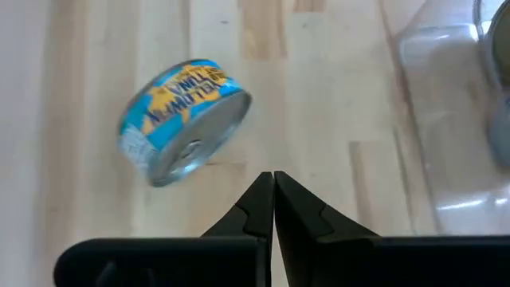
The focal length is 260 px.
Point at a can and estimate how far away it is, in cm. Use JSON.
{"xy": [185, 112], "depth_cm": 13.2}
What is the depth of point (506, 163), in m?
0.219
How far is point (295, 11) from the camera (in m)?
0.246
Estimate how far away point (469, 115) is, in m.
0.235
